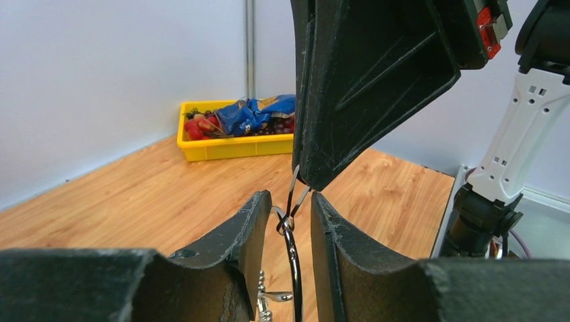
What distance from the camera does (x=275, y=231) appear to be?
553 millimetres

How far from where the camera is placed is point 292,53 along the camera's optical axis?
3.011 ft

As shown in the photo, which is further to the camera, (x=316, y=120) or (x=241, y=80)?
(x=241, y=80)

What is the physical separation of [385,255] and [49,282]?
0.07 m

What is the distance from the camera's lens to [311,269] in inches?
19.17

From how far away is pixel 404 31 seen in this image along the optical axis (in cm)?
11.9

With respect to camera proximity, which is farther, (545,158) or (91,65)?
(545,158)

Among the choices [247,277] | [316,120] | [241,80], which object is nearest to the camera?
[247,277]

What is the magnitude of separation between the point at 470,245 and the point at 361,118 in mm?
501

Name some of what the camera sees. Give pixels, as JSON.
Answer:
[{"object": "keyring", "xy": [294, 261]}]

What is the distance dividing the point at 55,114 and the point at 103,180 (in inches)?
6.42

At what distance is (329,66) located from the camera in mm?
110

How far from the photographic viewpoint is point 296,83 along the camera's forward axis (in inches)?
5.10

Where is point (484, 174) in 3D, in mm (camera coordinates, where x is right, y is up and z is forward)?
(293, -16, 434)

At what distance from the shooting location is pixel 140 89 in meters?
0.73

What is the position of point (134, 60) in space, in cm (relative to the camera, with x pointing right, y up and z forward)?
(-37.4, 24.9, 69.4)

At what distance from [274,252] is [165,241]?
19.6 cm

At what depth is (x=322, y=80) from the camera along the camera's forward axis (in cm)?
11.2
